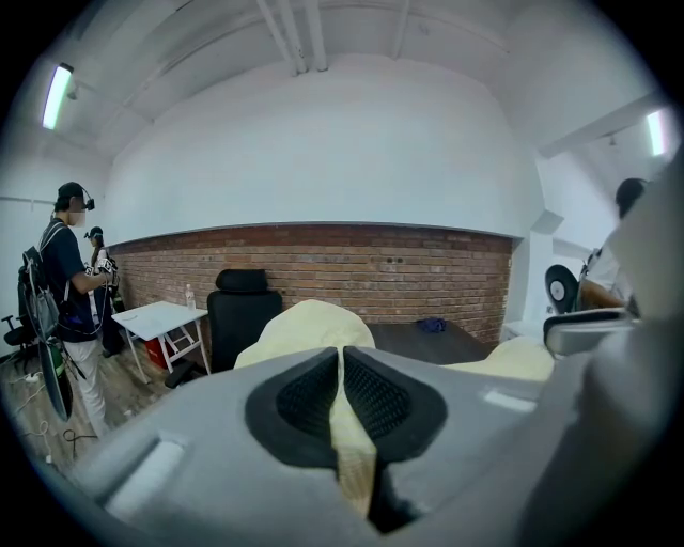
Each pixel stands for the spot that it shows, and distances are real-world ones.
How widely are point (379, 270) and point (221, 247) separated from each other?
1.219 m

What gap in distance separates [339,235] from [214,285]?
110.3 cm

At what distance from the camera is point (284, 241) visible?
42.28 inches

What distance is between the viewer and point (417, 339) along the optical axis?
2.818 feet

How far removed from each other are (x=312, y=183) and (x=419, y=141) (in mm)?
785

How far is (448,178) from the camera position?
876 millimetres

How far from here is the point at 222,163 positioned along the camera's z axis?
911 mm

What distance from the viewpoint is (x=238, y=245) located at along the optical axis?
108.9 centimetres

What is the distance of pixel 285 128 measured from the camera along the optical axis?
2.858ft

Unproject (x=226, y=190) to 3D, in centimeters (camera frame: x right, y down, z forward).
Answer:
(-82.0, -57.1, 93.6)

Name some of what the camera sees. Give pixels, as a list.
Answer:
- yellow cloth (311, 326)

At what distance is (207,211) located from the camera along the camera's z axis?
957 millimetres

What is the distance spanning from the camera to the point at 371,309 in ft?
3.593

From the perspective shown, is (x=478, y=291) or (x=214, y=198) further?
(x=478, y=291)

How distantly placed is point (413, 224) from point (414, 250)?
19.2 centimetres

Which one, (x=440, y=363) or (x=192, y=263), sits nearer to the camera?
(x=440, y=363)

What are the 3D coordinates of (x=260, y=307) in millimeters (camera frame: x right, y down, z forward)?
(-531, 242, 981)
